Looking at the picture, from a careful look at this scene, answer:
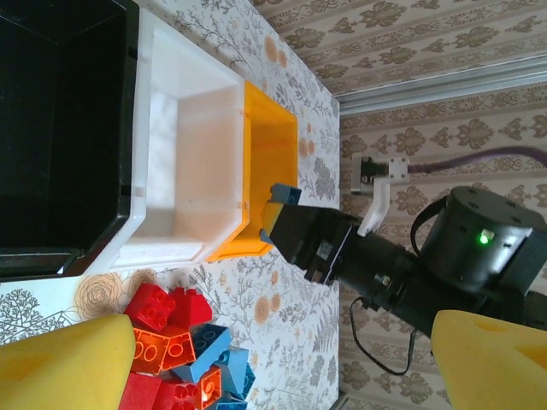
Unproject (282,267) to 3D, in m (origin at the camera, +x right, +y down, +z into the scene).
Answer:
(0.010, 0.101, 0.542)

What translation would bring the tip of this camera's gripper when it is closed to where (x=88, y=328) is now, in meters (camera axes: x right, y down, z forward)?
(-0.048, -0.004, -0.012)

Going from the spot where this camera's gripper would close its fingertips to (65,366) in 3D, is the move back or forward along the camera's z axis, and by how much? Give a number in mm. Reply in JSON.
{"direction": "back", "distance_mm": 28}

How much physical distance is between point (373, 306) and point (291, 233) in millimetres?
97

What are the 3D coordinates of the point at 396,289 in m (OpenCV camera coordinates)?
(0.099, 0.069, 0.275)

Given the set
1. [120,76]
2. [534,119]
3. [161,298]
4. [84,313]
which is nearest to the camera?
[120,76]

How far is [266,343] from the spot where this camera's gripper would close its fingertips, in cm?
43.3

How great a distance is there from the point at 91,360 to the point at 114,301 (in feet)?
0.760

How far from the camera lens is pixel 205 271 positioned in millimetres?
381

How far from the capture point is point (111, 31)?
211mm

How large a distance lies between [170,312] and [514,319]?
28.2 centimetres

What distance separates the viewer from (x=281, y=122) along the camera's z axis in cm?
40.6

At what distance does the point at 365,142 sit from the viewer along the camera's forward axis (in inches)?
33.13

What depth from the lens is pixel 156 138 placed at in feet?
1.061

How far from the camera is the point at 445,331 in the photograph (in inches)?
3.41

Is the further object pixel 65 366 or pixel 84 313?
pixel 84 313

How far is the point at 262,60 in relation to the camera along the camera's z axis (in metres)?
0.509

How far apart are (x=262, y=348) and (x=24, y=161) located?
38.5 cm

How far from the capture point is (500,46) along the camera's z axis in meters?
0.618

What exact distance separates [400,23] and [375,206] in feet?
1.398

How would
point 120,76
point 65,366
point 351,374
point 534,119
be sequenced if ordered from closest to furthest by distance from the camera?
1. point 65,366
2. point 120,76
3. point 534,119
4. point 351,374

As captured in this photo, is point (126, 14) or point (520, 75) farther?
point (520, 75)

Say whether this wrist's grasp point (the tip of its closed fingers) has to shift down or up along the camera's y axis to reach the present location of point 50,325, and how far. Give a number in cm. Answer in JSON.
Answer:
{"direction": "down", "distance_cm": 5.2}

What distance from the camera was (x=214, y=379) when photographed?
361mm

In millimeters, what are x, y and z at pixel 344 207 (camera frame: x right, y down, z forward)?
(175, 6, 852)

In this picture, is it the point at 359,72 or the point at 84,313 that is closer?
the point at 84,313

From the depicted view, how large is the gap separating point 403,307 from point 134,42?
10.94 inches
